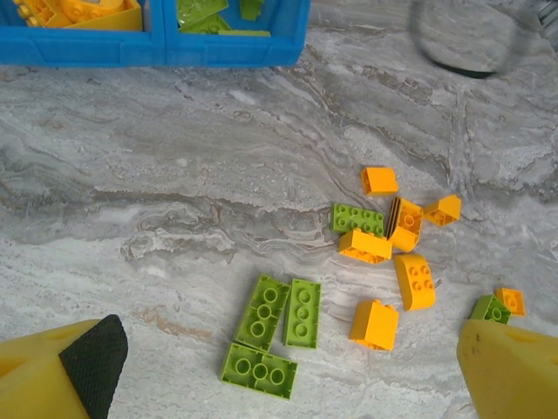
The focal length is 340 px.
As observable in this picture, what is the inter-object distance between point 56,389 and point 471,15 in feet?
2.621

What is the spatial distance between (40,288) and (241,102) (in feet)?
0.903

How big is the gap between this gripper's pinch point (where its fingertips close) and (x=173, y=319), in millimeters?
244

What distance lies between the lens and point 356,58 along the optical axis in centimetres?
49.5

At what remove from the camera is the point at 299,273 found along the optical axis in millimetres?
358

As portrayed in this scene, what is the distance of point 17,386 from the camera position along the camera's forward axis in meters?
0.060

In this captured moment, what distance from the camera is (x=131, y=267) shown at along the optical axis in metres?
0.309

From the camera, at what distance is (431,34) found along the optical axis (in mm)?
573

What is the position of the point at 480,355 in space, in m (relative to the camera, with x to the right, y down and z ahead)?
(0.048, 0.035, 0.082)

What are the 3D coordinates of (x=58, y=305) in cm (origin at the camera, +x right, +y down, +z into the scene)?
(-18.7, 8.0, 28.2)

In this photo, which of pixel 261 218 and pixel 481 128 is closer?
pixel 261 218

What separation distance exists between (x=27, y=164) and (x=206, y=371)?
248mm

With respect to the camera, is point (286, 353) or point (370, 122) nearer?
point (286, 353)

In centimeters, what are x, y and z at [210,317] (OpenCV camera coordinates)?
(-6.8, 9.9, 31.7)

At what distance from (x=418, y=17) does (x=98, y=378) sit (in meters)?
0.676

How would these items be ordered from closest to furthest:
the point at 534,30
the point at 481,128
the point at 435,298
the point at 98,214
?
the point at 98,214, the point at 435,298, the point at 481,128, the point at 534,30

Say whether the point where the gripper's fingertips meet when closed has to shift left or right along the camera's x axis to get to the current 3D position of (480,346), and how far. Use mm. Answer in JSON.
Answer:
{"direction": "right", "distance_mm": 47}

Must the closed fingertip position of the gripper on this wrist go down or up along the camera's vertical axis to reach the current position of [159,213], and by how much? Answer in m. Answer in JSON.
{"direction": "up", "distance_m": 0.032}

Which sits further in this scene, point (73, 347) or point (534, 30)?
point (534, 30)

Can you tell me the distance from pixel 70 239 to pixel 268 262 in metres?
0.183

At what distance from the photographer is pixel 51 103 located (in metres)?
0.335

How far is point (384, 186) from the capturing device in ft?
1.356

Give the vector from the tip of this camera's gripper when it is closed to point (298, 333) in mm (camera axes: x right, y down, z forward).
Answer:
(13, 84, 236)

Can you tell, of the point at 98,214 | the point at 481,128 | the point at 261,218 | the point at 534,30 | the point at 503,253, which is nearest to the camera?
the point at 98,214

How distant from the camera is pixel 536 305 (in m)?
0.447

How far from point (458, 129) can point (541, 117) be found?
21.0 centimetres

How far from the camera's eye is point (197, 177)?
0.358m
